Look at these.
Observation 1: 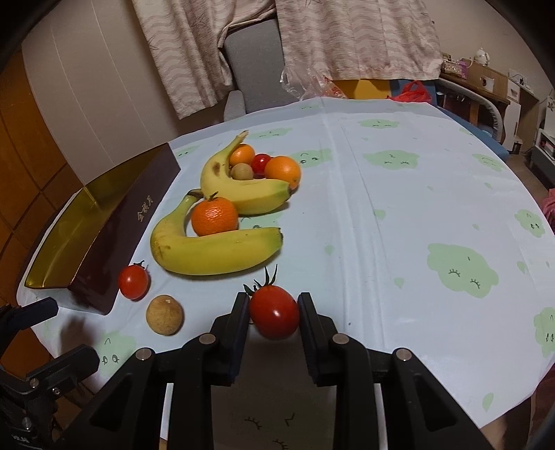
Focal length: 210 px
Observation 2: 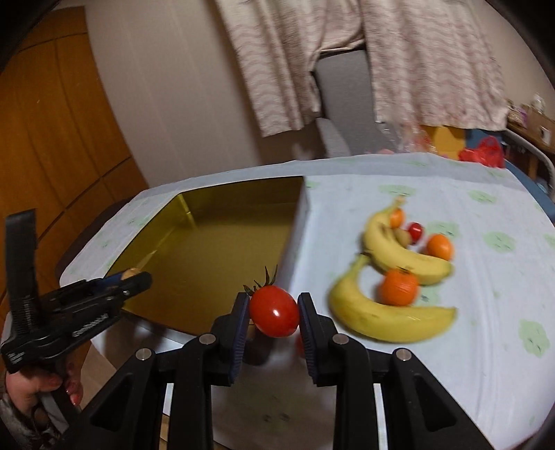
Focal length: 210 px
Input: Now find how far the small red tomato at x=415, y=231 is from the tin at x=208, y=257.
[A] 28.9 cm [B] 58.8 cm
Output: [A] 28.9 cm
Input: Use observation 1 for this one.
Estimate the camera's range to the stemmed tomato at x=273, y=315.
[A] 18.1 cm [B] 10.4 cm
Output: [B] 10.4 cm
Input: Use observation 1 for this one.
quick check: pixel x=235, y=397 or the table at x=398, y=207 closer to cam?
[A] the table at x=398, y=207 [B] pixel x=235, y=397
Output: [B] pixel x=235, y=397
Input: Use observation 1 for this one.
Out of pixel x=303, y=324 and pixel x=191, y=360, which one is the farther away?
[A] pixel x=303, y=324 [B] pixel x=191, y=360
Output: [A] pixel x=303, y=324
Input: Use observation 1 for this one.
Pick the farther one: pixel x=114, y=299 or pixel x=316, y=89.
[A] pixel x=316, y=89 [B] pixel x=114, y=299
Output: [A] pixel x=316, y=89
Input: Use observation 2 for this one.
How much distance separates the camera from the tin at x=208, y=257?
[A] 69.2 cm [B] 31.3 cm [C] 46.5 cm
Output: [B] 31.3 cm
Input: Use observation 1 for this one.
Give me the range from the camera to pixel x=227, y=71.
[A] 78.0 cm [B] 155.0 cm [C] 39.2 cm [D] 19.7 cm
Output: [A] 78.0 cm
